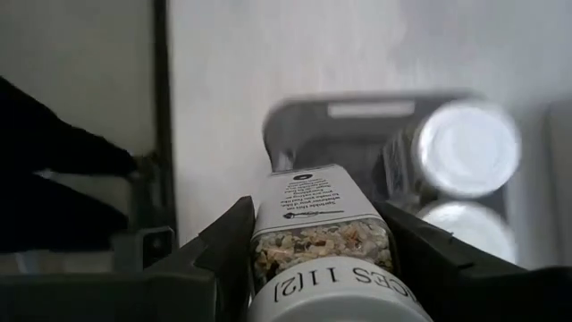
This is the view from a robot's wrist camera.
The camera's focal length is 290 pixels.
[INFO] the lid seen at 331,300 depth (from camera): 63 mm
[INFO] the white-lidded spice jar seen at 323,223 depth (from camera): 86 mm
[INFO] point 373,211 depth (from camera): 88 mm
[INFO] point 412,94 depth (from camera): 257 mm
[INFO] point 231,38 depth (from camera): 297 mm
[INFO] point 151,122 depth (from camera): 305 mm
